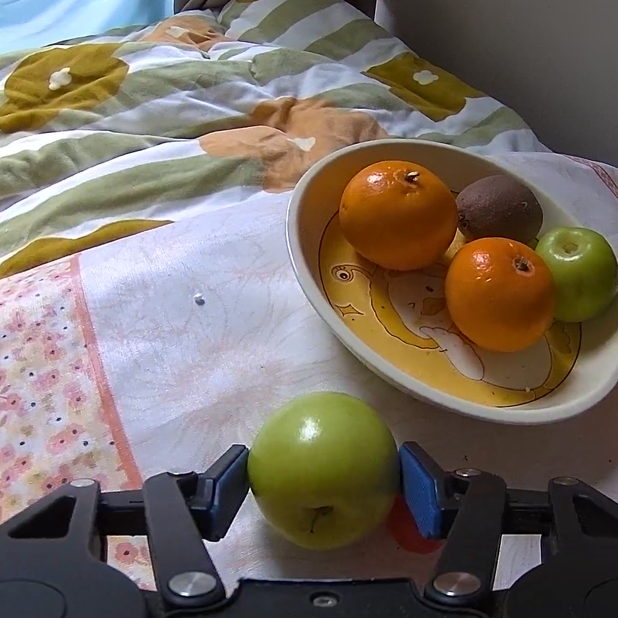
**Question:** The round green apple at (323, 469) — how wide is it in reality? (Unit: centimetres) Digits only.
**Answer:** 4.6

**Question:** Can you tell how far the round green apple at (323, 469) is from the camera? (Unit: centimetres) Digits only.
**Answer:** 12.3

